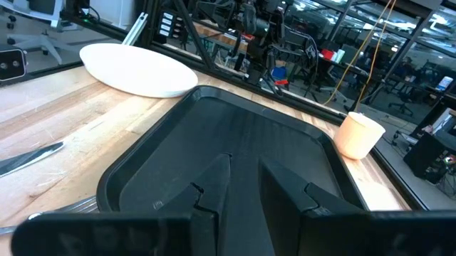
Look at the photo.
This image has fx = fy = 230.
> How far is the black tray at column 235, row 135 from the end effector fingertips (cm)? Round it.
34
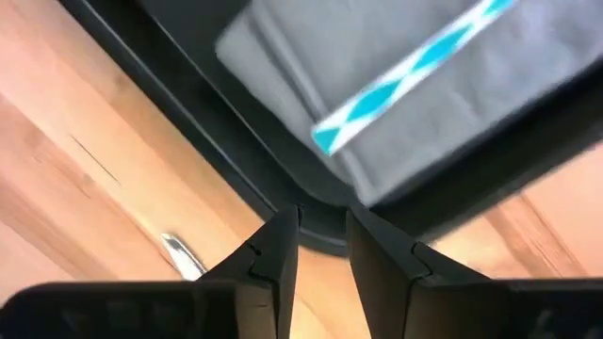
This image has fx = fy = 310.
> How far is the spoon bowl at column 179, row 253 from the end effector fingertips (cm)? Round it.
13
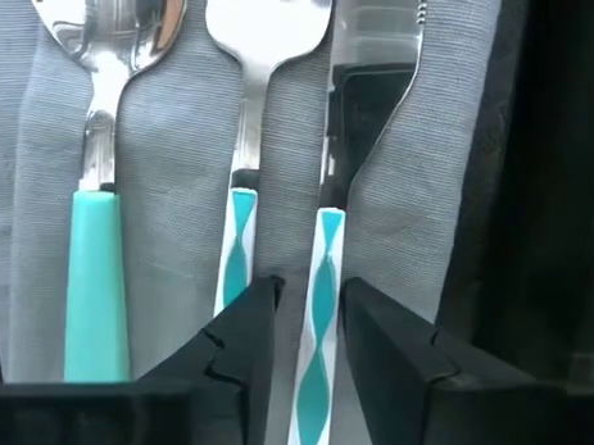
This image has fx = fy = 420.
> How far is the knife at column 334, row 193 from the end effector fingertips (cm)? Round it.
3
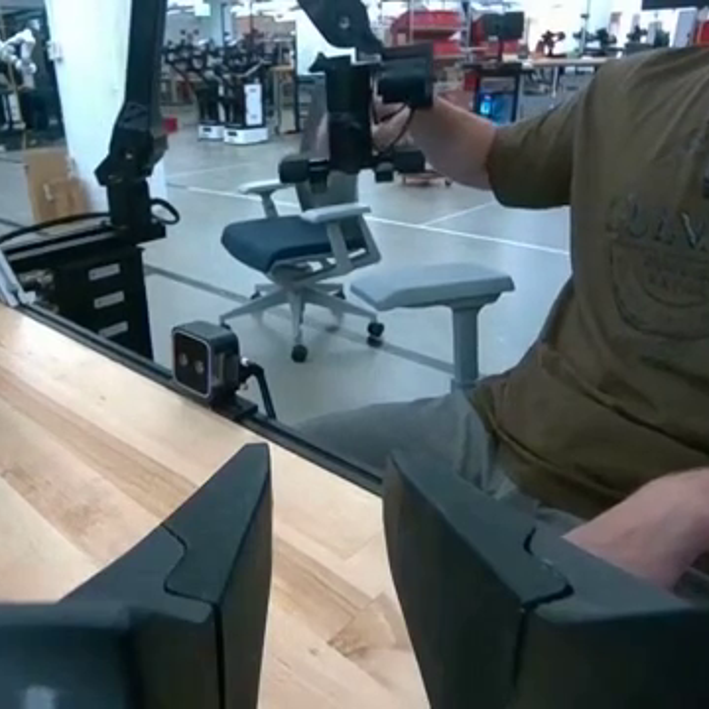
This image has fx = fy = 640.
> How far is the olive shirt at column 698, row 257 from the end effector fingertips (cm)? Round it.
44
